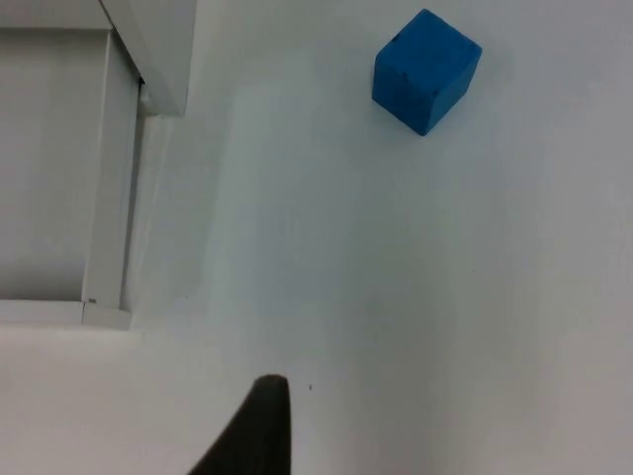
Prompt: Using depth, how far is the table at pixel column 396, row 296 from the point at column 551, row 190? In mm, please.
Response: ~132 mm

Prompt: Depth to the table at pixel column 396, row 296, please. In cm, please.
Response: ~39.5 cm

